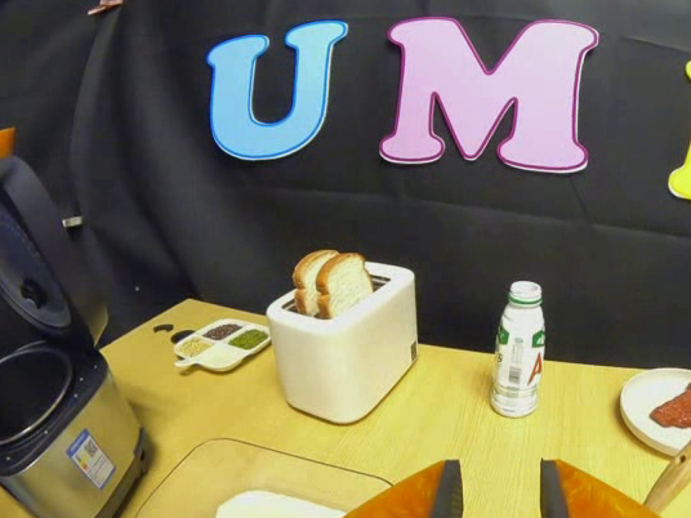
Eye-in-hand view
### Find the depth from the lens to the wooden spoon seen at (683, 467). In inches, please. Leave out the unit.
6.2

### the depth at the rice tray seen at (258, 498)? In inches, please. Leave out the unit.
13.5

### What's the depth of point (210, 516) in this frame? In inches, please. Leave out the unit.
12.1

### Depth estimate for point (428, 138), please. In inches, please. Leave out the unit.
26.5

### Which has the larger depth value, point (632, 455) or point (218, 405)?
point (218, 405)

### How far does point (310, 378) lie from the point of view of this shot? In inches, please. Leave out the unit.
19.3

